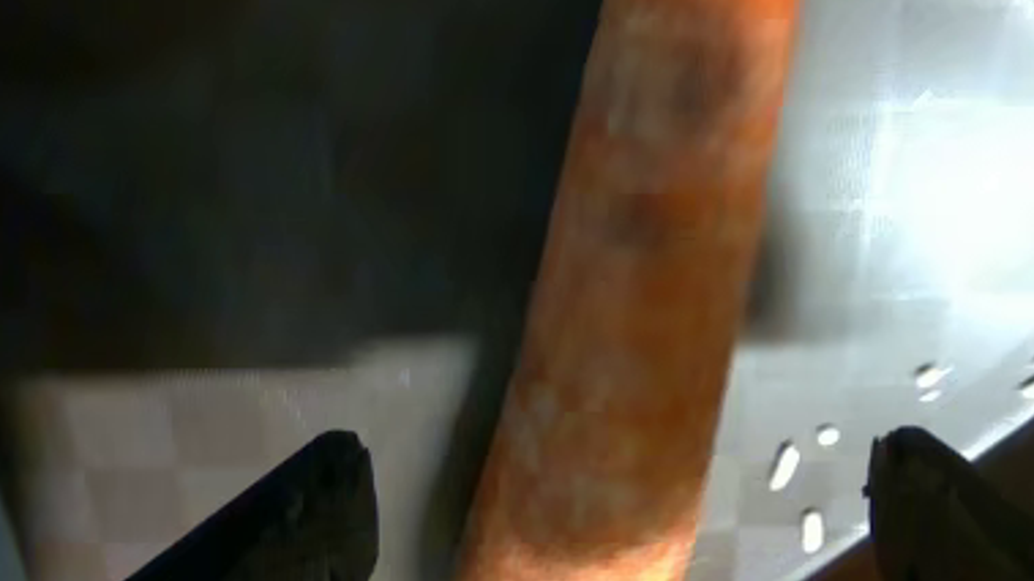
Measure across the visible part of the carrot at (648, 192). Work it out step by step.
Physical span ≈ 2.0 cm
Edges: (562, 170), (760, 222)
Span in the image = √((760 - 562)² + (222 - 170)²) = 205 px
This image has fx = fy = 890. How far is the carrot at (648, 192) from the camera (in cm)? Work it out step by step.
Depth = focal length · physical span / span in the image = 890 · 2.0 / 205 = 8.7 cm
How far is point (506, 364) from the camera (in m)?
0.111
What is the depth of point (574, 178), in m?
0.088
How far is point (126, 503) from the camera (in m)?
0.116
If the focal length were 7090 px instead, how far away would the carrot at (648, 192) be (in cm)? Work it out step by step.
Depth = focal length · physical span / span in the image = 7090 · 2.0 / 205 = 69.2 cm
